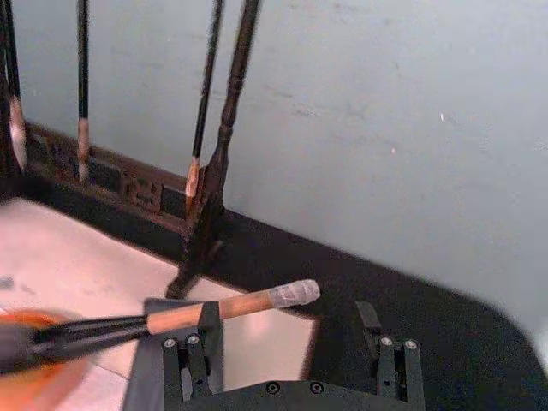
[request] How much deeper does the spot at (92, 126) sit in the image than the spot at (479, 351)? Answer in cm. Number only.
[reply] 17.7
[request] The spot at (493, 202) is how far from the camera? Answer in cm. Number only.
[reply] 40.1
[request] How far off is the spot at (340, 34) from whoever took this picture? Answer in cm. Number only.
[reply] 37.8
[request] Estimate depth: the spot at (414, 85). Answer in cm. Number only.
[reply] 37.6
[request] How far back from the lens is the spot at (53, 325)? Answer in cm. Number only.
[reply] 22.1
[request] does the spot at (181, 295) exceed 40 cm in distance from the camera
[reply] No
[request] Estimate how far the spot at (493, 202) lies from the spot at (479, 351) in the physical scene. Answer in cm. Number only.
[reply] 17.2
